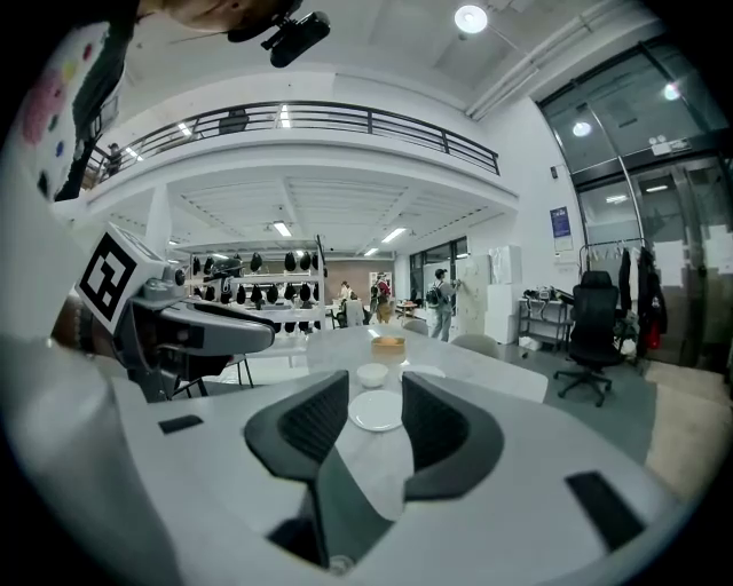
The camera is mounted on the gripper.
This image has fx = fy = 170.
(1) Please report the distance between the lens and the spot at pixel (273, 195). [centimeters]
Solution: Around 237.7 centimeters.
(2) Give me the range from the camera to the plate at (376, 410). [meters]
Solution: Looks like 0.379 meters.
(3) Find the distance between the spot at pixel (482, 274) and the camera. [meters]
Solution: I'd say 2.856 meters.
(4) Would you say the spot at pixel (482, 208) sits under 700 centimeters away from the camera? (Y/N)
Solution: Y
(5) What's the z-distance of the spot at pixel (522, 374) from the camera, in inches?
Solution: Around 17.2 inches.
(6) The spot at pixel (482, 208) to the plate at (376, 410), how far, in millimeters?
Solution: Around 4051 millimeters.
